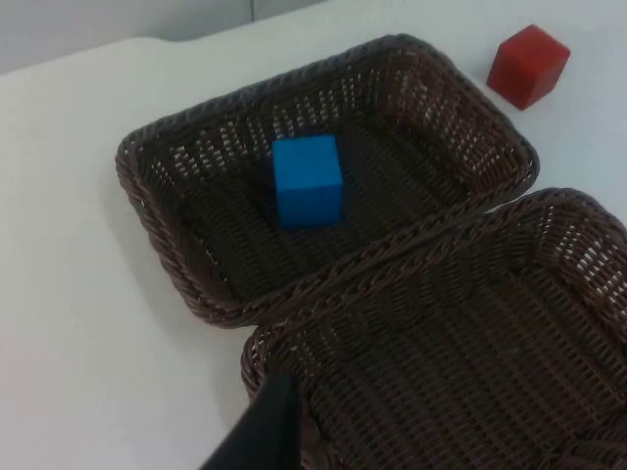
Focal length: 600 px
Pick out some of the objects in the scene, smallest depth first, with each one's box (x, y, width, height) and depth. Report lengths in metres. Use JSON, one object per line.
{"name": "brown wicker basket", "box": [242, 190, 385, 280], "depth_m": 0.447}
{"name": "blue cube", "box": [273, 135, 70, 93], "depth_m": 0.449}
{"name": "brown wicker basket", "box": [117, 35, 422, 292], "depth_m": 0.539}
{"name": "red cube", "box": [487, 24, 83, 86], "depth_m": 0.556}

